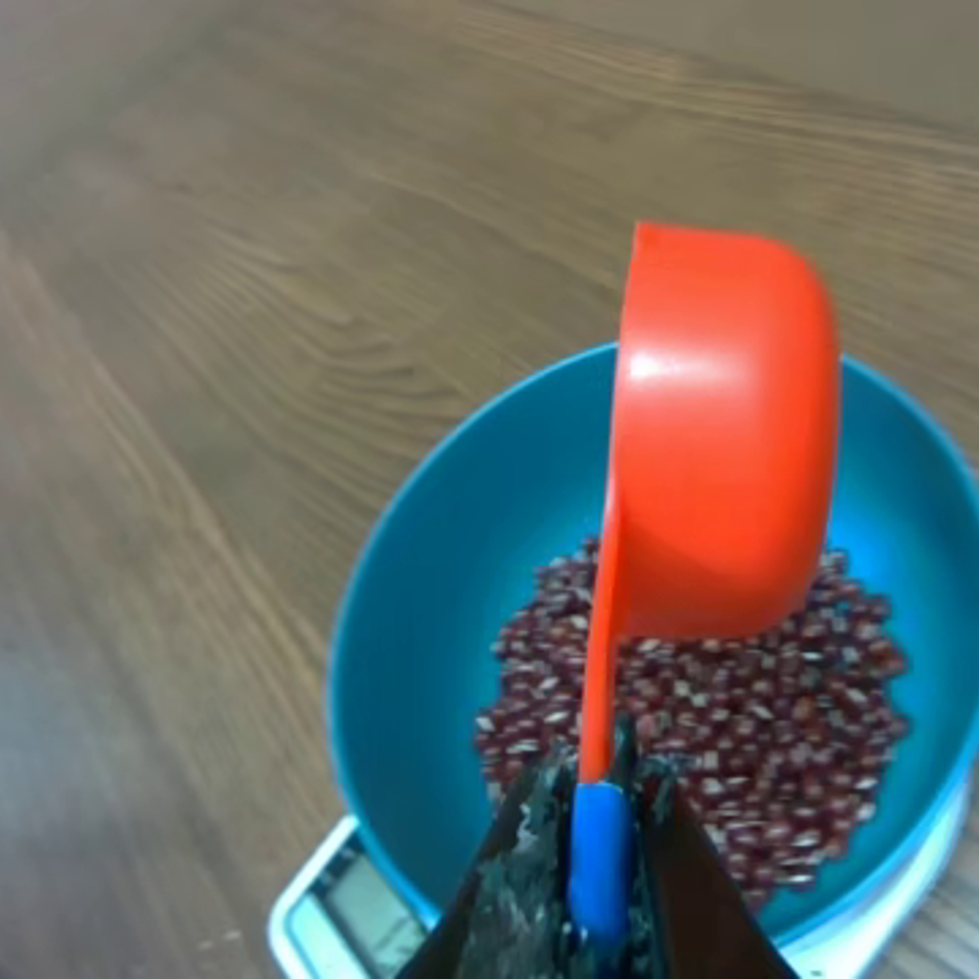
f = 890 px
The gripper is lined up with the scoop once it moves 1.2 cm to the right and 4.1 cm up.
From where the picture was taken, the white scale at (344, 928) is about 27.9 cm away.
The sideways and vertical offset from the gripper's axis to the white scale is 9.0 cm to the left and 17.3 cm down.
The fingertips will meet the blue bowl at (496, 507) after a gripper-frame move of 4.1 cm to the left, 5.0 cm down and 17.8 cm forward.
